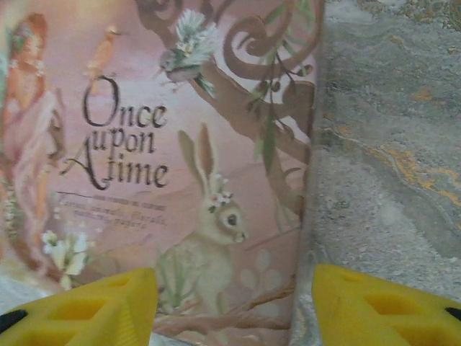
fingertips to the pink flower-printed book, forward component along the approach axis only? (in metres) 0.064 m
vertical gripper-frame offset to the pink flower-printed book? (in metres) Up by 0.038 m
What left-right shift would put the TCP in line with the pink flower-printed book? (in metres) Left by 0.036 m
